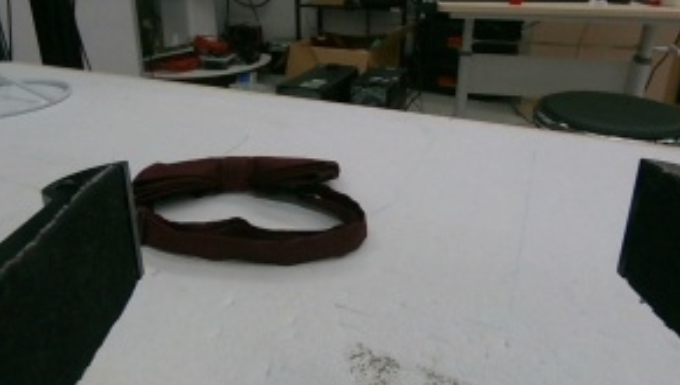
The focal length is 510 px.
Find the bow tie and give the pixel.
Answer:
(246, 206)

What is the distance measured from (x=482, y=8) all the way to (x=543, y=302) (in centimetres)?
127.8

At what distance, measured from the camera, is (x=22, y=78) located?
553 mm

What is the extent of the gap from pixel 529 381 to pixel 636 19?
1.386 meters

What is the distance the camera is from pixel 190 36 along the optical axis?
303.4 centimetres

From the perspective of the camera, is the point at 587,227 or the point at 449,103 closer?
the point at 587,227

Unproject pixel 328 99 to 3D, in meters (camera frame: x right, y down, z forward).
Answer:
(-0.041, -0.323, 1.734)

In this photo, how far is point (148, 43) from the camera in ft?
9.478

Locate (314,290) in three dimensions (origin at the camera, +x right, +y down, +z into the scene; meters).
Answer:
(-0.011, 0.041, 0.219)

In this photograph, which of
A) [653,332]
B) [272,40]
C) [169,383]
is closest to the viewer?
[169,383]

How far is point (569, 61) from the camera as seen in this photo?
1.781m

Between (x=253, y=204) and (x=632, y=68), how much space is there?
1.794 metres

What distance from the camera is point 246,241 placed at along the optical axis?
0.232 metres

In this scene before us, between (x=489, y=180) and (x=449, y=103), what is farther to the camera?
(x=449, y=103)

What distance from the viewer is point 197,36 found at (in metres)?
3.044

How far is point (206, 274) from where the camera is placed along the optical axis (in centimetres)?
22.8

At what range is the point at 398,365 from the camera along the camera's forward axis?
0.597 ft

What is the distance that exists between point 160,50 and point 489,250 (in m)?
3.150
